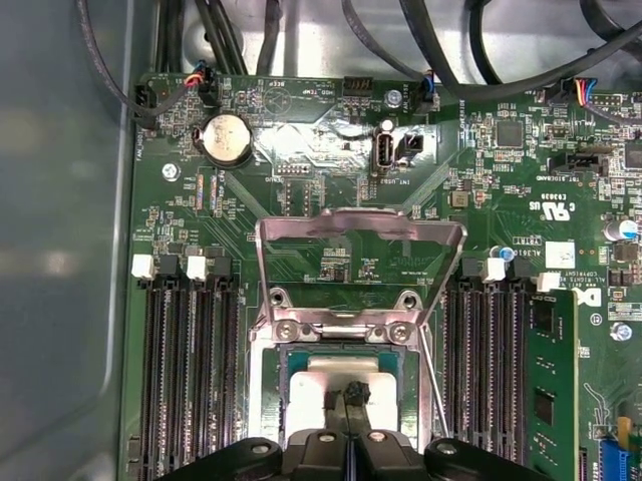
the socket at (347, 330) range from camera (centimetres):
16.2
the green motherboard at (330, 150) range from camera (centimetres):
17.2
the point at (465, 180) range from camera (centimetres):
17.2
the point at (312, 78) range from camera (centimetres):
17.4
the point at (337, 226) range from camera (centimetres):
11.2
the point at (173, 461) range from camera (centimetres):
16.1
